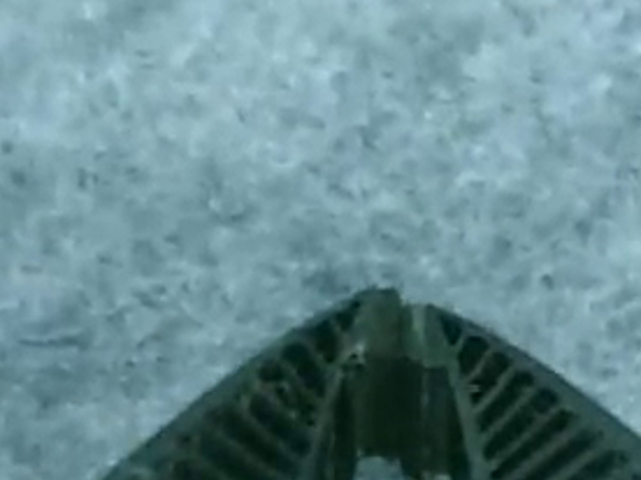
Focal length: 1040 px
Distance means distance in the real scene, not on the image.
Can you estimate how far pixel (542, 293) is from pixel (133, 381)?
About 5.2cm
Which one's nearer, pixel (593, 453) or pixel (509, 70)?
Pixel (593, 453)
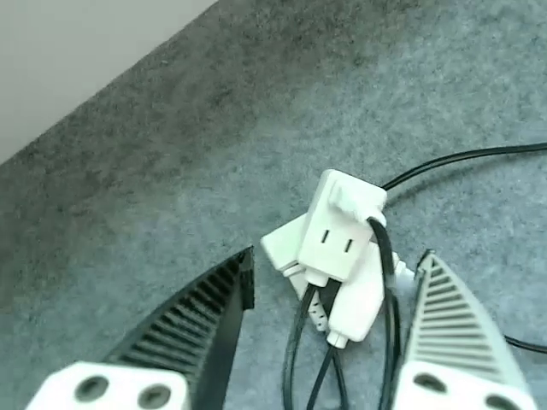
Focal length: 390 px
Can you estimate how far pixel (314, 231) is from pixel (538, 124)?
About 14.6cm
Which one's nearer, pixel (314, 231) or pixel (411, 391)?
Pixel (411, 391)
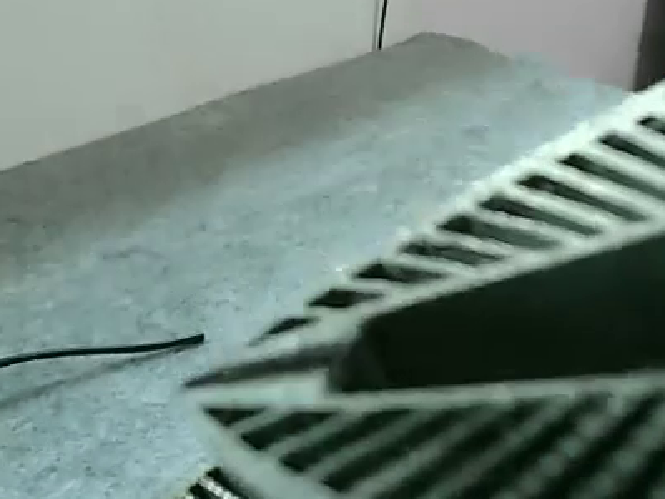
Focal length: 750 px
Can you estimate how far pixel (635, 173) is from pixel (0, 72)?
About 45.4cm
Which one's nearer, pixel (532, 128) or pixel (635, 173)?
Pixel (635, 173)
